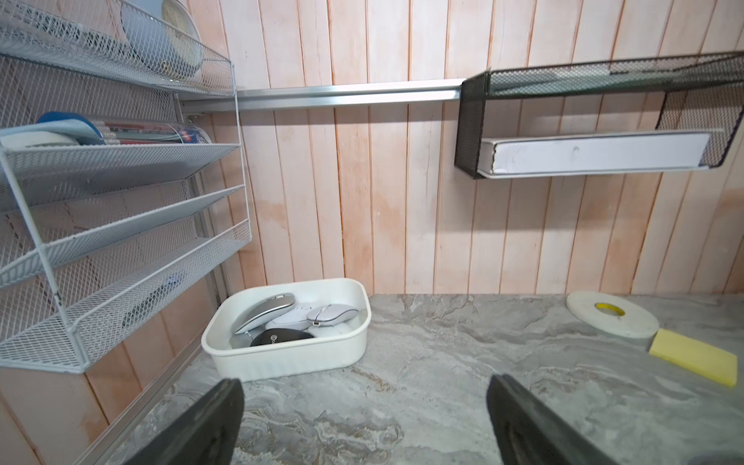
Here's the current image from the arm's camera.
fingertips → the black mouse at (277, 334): 341 mm
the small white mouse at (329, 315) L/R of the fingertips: left
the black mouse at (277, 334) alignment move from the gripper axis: left 133 mm / down 214 mm
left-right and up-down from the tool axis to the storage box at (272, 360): left 128 mm / down 217 mm
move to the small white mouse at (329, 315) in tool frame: left 63 mm / down 231 mm / forward 287 mm
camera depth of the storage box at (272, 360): 361 mm
